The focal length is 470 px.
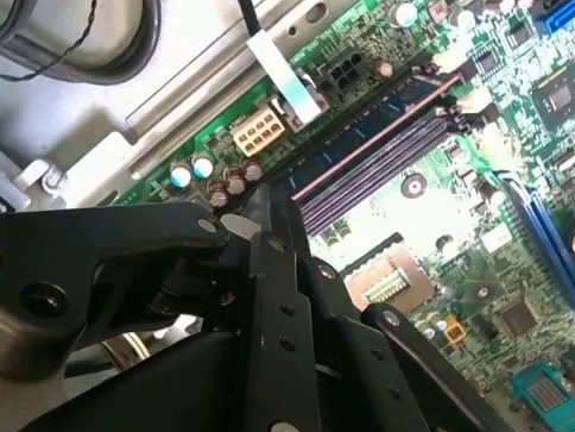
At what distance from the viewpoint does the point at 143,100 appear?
19.3 cm

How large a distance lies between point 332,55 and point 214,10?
0.164ft

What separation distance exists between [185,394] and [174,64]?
0.500ft

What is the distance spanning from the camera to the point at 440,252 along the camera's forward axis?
233 mm

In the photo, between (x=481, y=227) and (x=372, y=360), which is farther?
(x=481, y=227)

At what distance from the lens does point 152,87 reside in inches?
7.55

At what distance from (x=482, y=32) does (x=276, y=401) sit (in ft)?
0.592

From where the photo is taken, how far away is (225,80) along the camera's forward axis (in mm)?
192

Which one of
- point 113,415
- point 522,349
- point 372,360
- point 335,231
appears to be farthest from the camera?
point 522,349

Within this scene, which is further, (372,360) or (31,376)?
(372,360)

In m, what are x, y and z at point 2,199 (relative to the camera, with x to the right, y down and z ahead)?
(-0.119, -0.007, 0.188)

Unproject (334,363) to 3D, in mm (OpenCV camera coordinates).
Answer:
(9, 29, 93)

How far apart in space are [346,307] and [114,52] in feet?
0.461

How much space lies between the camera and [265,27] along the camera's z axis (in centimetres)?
19.0

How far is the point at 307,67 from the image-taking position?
18.7cm

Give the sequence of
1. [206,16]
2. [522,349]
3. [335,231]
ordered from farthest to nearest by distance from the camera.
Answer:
[522,349] > [335,231] > [206,16]

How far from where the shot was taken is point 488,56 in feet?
0.645

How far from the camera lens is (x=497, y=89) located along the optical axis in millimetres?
205

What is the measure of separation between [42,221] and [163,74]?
0.126 meters

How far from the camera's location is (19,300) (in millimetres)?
63

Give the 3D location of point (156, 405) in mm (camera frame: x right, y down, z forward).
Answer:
(-19, 27, 66)

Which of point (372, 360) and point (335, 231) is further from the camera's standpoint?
point (335, 231)

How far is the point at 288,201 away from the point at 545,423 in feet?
0.660
